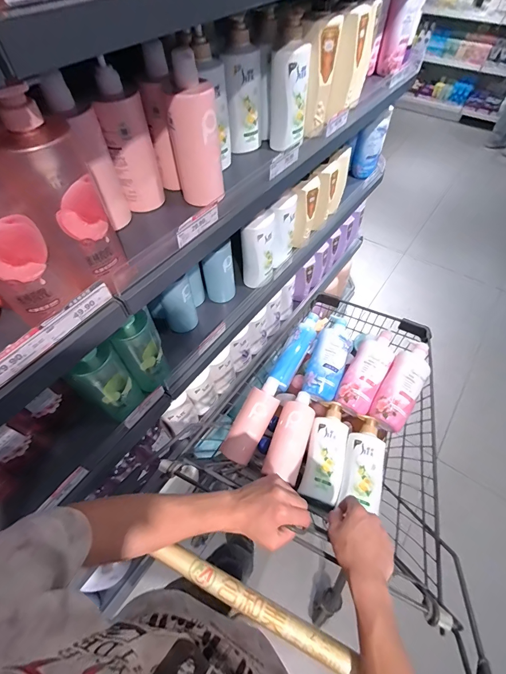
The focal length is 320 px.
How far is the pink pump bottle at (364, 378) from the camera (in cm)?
82.9
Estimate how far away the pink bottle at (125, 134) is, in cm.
53.2
